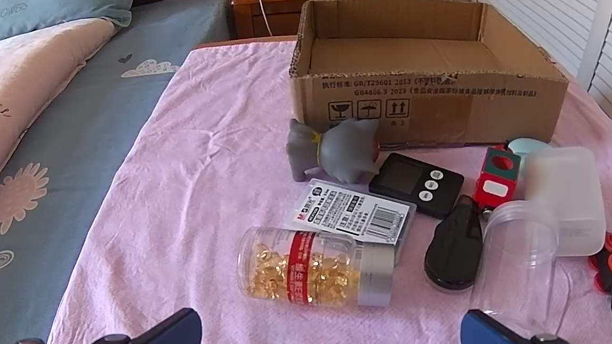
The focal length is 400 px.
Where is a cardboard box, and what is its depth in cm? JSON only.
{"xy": [444, 73], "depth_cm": 30.4}
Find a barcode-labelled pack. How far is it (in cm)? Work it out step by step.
Position in the image: (329, 207)
Opposite edges: (300, 200), (406, 233)
Apparent size = √((406 − 300)² + (233 − 200)²) = 111 px
Physical size ≈ 8.4 cm
Depth = focal length × physical size ÷ apparent size = 400 × 8.4 ÷ 111 = 30.3 cm
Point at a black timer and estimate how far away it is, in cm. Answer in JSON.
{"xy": [405, 179], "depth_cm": 32.2}
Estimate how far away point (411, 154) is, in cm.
35.4
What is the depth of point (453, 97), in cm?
31.9
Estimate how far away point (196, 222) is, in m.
0.308
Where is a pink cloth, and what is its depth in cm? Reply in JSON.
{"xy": [204, 171], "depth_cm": 34.9}
